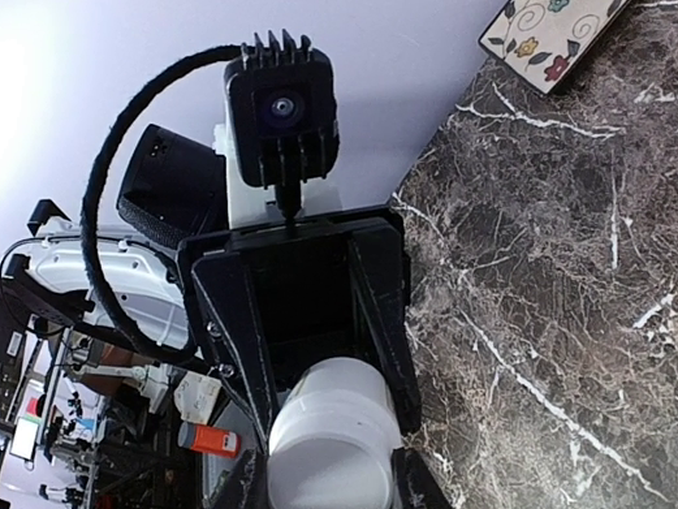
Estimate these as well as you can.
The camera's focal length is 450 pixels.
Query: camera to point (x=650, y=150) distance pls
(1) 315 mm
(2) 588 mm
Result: 1
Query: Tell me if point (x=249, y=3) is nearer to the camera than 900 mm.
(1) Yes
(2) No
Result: 1
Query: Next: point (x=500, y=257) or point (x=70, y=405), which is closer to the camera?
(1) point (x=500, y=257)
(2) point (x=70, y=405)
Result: 1
